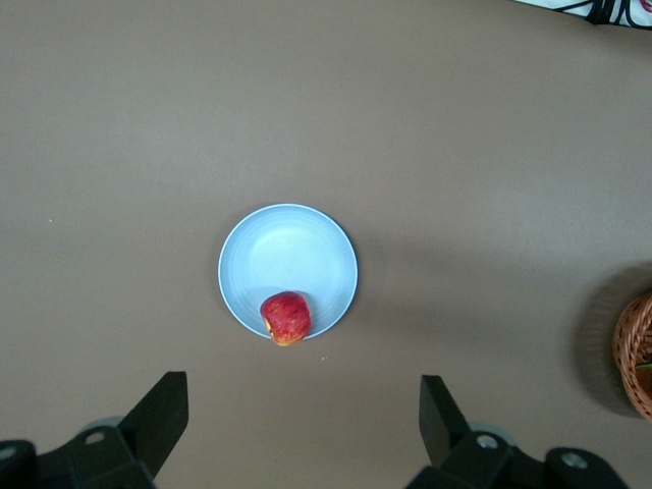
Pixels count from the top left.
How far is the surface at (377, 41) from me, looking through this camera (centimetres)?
Approx. 55.7 cm
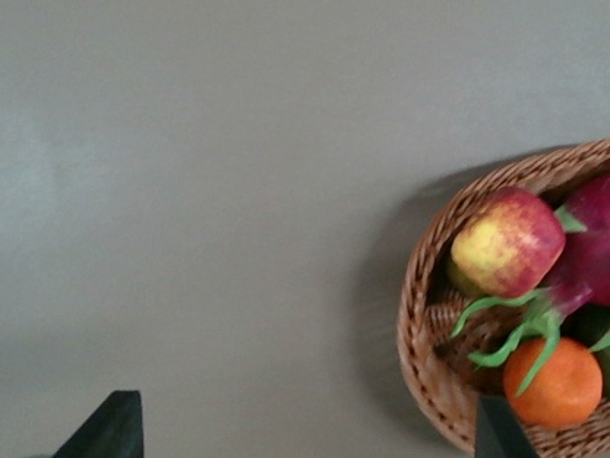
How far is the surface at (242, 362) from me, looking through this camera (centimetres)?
Approx. 47.7 cm
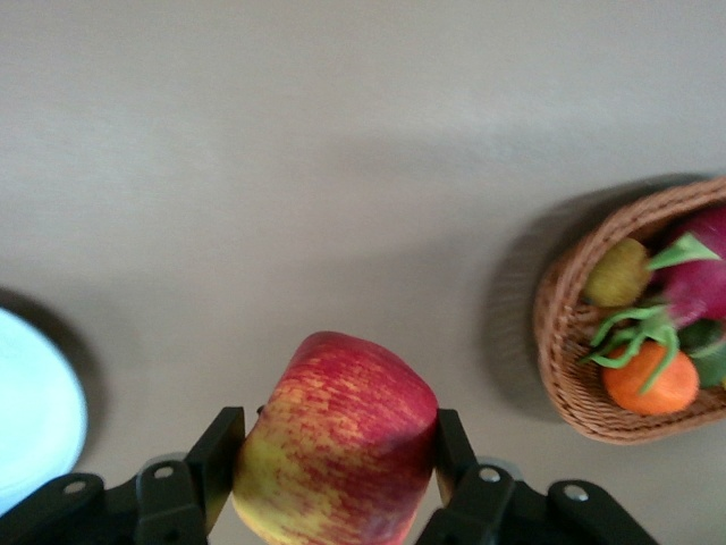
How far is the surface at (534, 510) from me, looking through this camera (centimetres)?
Approx. 10.5 cm
